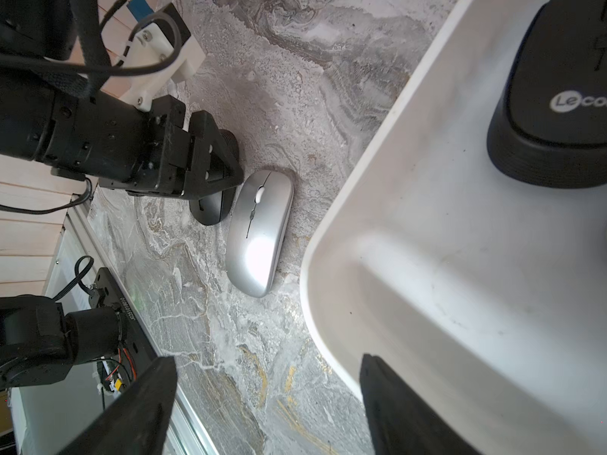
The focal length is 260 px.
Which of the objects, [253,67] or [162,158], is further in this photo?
[253,67]

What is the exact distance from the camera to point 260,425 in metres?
0.231

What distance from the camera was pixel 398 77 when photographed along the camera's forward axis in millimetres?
201

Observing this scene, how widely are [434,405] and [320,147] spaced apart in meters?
0.190

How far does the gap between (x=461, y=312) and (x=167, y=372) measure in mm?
167

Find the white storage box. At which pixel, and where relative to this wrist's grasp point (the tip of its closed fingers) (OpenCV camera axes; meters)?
[412, 243], offset (0.085, -0.039, 0.090)

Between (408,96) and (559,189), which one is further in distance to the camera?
(559,189)

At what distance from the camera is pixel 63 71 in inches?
4.39

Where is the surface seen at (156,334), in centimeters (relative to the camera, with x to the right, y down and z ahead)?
(-19.1, 12.9, 30.8)

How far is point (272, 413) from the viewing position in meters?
0.226

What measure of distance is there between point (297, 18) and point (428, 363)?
0.292 meters

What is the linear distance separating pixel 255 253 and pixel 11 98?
0.565 feet

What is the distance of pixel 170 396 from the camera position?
8.6cm

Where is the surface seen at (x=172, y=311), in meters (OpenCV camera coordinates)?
(-0.163, 0.097, 0.296)

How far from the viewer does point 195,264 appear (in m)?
0.284

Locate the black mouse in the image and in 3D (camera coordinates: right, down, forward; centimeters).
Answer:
(571, 131), at (12.1, -4.1, 13.4)

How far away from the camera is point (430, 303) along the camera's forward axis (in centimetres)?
17.9

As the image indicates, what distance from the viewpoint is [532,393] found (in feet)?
0.512

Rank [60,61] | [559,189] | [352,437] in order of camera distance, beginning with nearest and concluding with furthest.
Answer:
[60,61] → [559,189] → [352,437]
